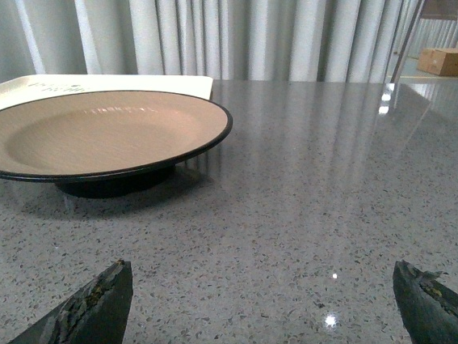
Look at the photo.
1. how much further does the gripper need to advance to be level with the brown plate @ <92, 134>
24.5 cm
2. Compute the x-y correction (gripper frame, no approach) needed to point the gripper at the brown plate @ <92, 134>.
15.2 cm to the left, then 4.0 cm down
